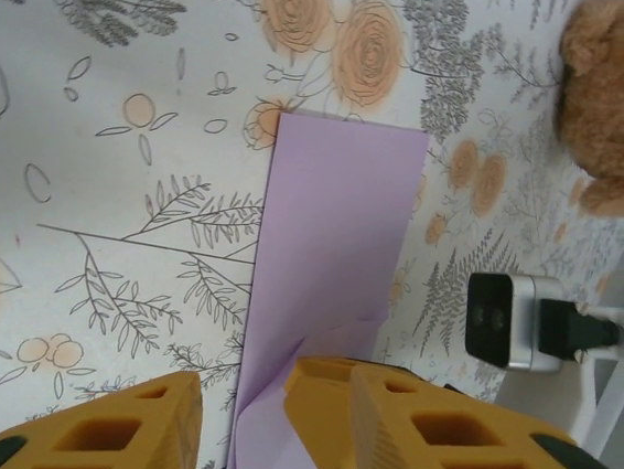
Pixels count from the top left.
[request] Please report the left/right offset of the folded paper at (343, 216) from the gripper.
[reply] My estimate is 0.031 metres to the right.
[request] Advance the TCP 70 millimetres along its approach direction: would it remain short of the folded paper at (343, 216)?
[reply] yep
